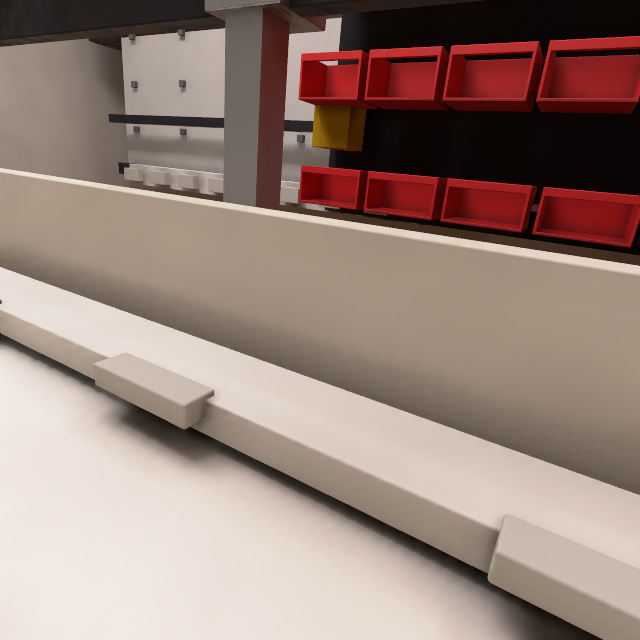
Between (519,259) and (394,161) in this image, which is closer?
(519,259)

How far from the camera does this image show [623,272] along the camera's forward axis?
0.854 feet

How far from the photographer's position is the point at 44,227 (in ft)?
1.875

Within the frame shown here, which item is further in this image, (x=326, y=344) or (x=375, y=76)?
(x=375, y=76)

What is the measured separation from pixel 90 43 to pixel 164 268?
9.584 feet

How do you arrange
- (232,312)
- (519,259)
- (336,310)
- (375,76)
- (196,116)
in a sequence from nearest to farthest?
(519,259) < (336,310) < (232,312) < (375,76) < (196,116)

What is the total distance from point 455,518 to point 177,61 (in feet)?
8.062

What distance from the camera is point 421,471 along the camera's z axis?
0.251m

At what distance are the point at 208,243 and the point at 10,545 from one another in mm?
287

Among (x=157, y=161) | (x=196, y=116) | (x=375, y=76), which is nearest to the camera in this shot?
(x=375, y=76)

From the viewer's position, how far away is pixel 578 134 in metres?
1.230

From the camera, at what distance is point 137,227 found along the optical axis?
1.563 ft

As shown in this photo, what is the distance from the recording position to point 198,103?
2101 mm

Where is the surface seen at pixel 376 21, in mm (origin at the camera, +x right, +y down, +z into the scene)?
(190, -1004, 1432)

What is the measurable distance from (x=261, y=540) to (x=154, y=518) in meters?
0.065

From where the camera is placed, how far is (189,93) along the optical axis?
211.4 cm

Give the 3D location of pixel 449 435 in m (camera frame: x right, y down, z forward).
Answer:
(0.088, 0.078, 0.289)

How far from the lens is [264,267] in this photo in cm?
39.9

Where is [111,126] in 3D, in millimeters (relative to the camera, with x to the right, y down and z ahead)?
(-1376, -1277, 2811)

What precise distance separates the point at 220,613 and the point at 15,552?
0.115m

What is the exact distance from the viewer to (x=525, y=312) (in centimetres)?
29.4

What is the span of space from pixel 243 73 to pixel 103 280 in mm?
296
